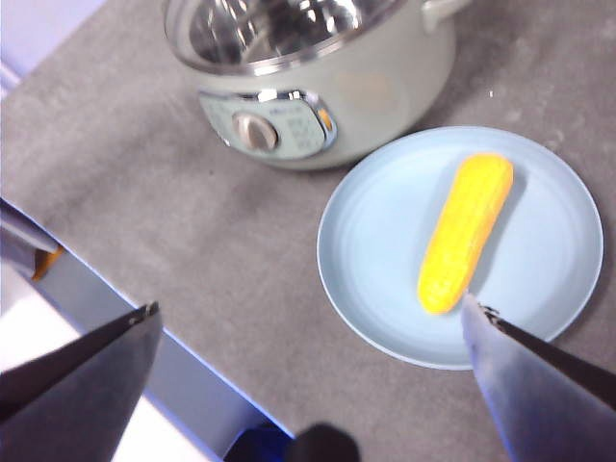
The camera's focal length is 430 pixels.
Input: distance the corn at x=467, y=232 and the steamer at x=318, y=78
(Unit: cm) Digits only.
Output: 15.2
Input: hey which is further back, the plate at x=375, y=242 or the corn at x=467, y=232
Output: plate
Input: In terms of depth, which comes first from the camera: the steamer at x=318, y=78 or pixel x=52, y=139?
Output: steamer at x=318, y=78
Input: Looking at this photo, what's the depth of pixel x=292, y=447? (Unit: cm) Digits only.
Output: 30.7
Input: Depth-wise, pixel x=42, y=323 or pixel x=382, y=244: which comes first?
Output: pixel x=382, y=244
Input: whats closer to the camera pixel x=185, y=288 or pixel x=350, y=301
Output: pixel x=350, y=301
